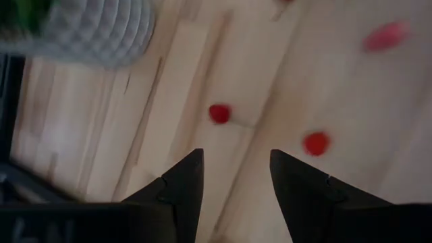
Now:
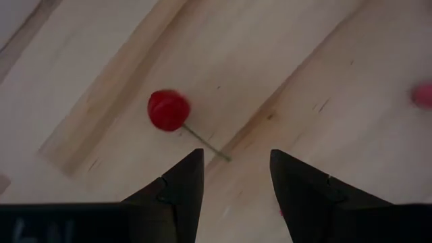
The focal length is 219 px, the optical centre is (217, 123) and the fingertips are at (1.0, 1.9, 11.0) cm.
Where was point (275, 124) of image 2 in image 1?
[281, 100]
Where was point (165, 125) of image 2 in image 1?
[219, 121]
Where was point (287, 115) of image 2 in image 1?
[286, 92]
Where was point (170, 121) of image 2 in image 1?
[221, 118]
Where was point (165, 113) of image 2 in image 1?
[217, 114]
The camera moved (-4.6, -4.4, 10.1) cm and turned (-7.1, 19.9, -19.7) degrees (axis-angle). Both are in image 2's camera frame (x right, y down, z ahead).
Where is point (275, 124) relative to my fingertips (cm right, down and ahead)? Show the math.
In image 1: (281, 100)
Lens distortion: small
With the camera's turn undone = (281, 100) rotated by (7.1, -19.9, 19.7) degrees = (213, 84)
Parallax in x = 213 - 275 = -62 px
Pixels from centre = 213 - 217 = -4 px
Depth = (focal length × move right - pixels from centre × move ahead) / parallax = (219 × (-4.6) - (-4) × 10.1) / (-62) = (-1007.4 - (-40.4)) / (-62) = -967 / (-62) = 15.6 cm
Right of the camera = (x - centre x) × depth / focal length = (275 - 217) × 15.6 / 219 = 4.1 cm
Down from the camera = (y - centre y) × depth / focal length = (124 - 123) × 15.6 / 219 = 0.1 cm
Offset = (right, down, depth) - fingertips = (4.1, 0.1, 15.6) - (1.0, 1.9, 11.0) = (3.1, -1.8, 4.6) cm
Between the fingers? no
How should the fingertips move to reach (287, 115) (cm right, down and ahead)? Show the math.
In image 1: (286, 92)
Lens distortion: small
With the camera's turn undone = (286, 92) rotated by (7.1, -19.9, 19.7) degrees = (220, 78)
Parallax in x = 220 - 287 = -67 px
Pixels from centre = 220 - 217 = 3 px
Depth = (focal length × move right - pixels from centre × move ahead) / parallax = (219 × (-4.6) - 3 × 10.1) / (-67) = (-1007.4 - 30.3) / (-67) = -1037.7 / (-67) = 15.5 cm
Right of the camera = (x - centre x) × depth / focal length = (287 - 217) × 15.5 / 219 = 5.0 cm
Down from the camera = (y - centre y) × depth / focal length = (115 - 123) × 15.5 / 219 = -0.6 cm
Offset = (right, down, depth) - fingertips = (5.0, -0.6, 15.5) - (1.0, 1.9, 11.0) = (4.0, -2.5, 4.5) cm
Between the fingers? no
